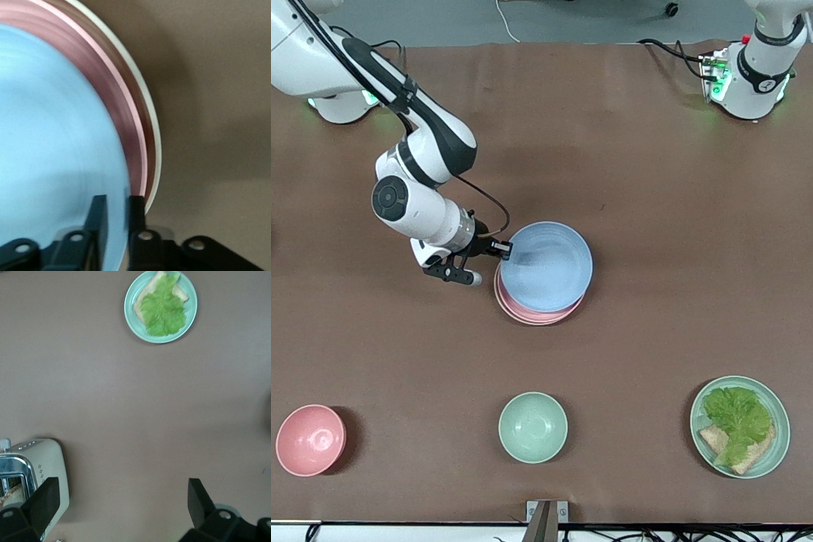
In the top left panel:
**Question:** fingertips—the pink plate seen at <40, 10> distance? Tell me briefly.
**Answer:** From the fingertips, the distance to the pink plate seen at <40, 10> comes to 11.9 cm.

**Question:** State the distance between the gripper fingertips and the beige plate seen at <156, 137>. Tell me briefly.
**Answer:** Right now, the beige plate seen at <156, 137> is 4.9 cm from the gripper tips.

